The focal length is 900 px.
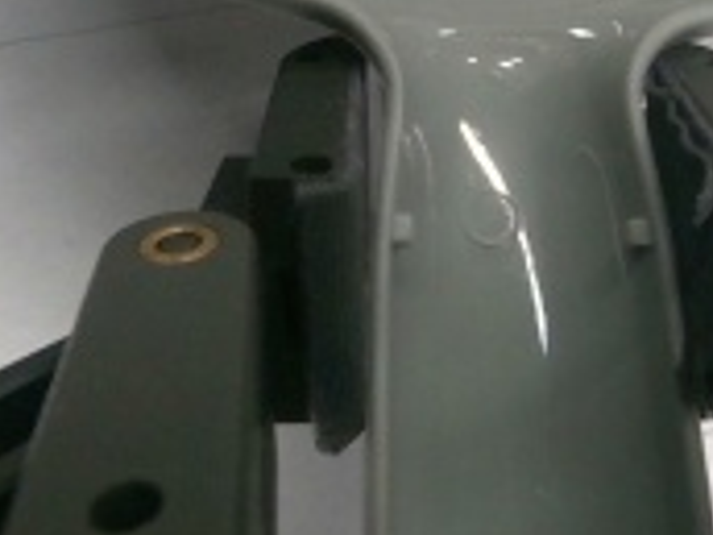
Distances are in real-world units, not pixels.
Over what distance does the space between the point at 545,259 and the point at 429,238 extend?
0.47 inches

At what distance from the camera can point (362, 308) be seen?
0.083 metres

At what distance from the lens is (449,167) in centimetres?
9.4

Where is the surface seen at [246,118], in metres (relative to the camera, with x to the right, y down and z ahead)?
(-0.018, -0.025, 0.149)

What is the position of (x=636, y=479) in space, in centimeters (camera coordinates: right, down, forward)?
(2.5, 1.9, 8.0)

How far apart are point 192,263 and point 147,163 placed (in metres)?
0.076

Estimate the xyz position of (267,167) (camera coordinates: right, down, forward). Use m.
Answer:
(-0.008, -0.009, 0.079)

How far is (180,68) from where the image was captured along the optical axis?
0.493 ft

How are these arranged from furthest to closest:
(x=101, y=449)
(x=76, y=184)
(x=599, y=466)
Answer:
(x=76, y=184)
(x=599, y=466)
(x=101, y=449)

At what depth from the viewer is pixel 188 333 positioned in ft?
0.216

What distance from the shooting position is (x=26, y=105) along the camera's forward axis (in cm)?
14.5

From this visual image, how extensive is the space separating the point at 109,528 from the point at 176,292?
20 mm

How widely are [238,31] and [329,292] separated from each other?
3.45 inches

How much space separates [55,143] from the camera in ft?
0.471

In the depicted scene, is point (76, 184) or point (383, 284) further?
point (76, 184)

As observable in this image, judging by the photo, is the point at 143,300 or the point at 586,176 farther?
the point at 586,176

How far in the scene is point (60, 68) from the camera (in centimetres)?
14.7

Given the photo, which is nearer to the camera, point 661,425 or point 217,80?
point 661,425

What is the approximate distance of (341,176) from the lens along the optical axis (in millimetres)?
78

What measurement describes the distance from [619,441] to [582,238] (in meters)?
0.021

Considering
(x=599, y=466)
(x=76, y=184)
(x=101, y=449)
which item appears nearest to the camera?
(x=101, y=449)

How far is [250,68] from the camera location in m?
0.152
